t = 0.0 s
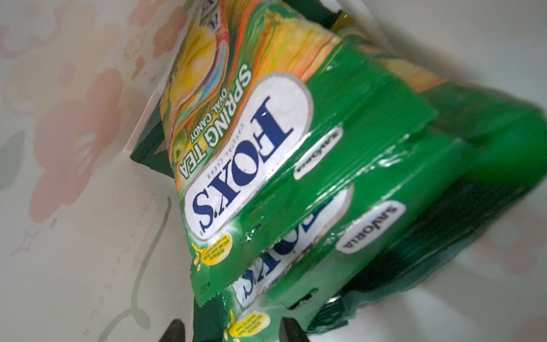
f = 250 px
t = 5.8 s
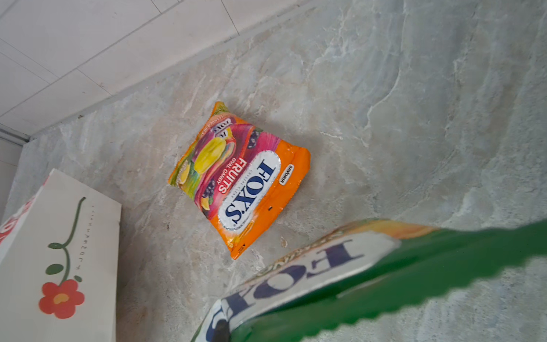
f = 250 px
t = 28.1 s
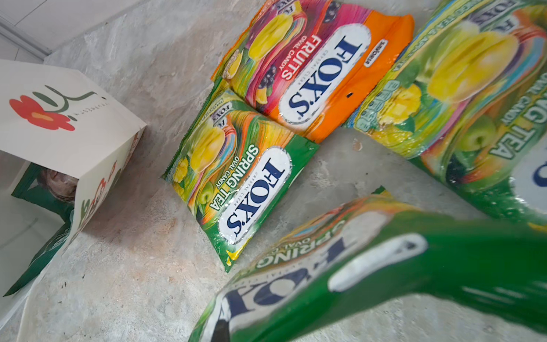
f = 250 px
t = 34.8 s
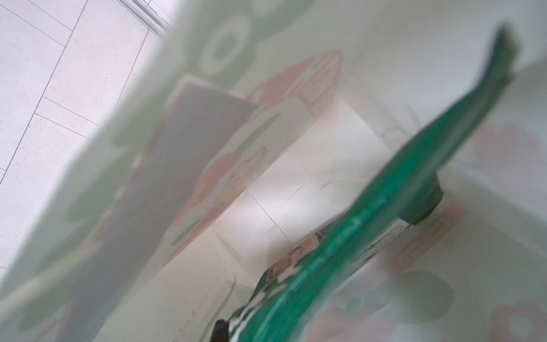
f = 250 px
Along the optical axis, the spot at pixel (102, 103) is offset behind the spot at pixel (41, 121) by 0.085 meters.
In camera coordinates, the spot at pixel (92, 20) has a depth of 0.528 meters.
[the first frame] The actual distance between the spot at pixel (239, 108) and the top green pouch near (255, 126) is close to 0.014 meters.
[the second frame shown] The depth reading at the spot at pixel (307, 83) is 0.336 meters.
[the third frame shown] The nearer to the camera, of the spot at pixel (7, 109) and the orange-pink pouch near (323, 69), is the spot at pixel (7, 109).
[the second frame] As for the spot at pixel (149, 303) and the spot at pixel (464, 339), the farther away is the spot at pixel (149, 303).
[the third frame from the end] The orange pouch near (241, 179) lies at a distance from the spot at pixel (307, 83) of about 0.146 meters.
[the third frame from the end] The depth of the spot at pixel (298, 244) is 0.270 meters.
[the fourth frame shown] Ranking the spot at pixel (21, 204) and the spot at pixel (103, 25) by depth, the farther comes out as the spot at pixel (103, 25).
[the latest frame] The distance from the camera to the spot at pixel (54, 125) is 0.478 meters.
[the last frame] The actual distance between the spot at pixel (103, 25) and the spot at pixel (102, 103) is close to 0.168 meters.
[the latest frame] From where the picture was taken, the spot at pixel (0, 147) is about 0.414 meters away.
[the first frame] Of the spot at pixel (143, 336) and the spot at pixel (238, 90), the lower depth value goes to the spot at pixel (238, 90).
